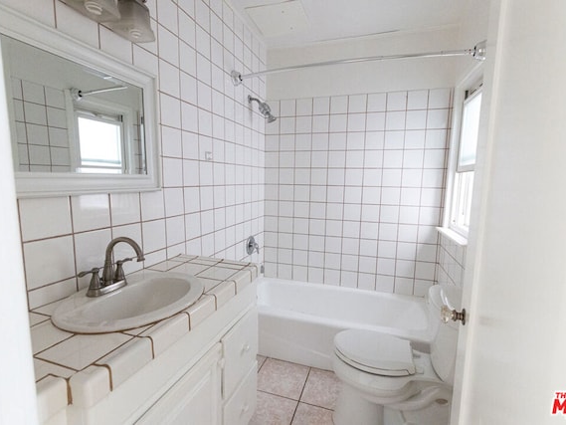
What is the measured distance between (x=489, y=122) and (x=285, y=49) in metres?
2.07

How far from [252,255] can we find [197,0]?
1742mm

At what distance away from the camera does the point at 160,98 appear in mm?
1272

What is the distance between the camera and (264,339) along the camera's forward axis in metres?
2.06

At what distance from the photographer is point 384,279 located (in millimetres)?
2336

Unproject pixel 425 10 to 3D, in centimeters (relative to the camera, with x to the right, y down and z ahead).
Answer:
(91, -129, 181)

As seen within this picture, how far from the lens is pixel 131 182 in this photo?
1.13m

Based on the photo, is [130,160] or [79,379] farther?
[130,160]

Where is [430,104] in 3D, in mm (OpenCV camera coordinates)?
(1078, -795, 2074)

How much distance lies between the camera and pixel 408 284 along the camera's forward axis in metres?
2.28

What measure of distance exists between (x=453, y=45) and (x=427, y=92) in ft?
1.11

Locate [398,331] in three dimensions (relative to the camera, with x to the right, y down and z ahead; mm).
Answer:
(721, 746, 1767)

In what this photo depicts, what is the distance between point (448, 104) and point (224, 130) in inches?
63.0

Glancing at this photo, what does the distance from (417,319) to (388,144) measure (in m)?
1.34

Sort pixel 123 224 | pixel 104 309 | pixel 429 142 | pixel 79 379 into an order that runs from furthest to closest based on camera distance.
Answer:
pixel 429 142, pixel 123 224, pixel 104 309, pixel 79 379

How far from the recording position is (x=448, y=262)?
1.90 meters

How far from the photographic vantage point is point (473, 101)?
1754 mm

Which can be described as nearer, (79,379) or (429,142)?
(79,379)

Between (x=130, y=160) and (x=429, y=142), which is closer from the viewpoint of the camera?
(x=130, y=160)

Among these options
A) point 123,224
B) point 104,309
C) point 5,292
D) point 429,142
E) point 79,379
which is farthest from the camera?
point 429,142

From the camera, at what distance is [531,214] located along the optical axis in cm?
52

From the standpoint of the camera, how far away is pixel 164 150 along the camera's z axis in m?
1.31

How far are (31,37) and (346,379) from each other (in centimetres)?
174
